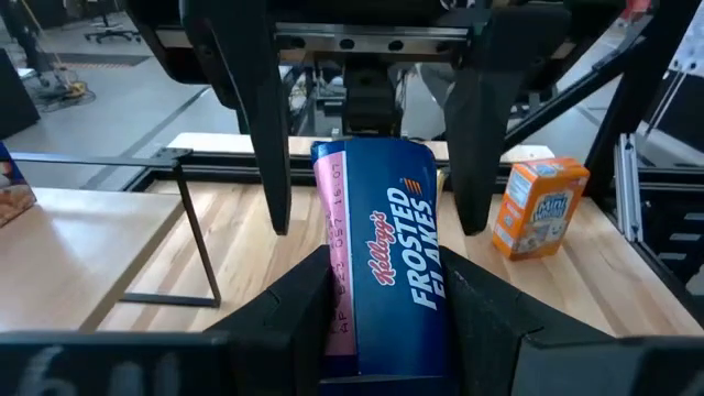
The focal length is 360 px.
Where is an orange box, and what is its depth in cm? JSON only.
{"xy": [546, 185], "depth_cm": 39.5}
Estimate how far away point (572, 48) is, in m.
0.147
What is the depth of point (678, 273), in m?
0.632
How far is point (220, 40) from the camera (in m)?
0.116
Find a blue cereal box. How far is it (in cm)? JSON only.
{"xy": [375, 172], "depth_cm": 10.0}
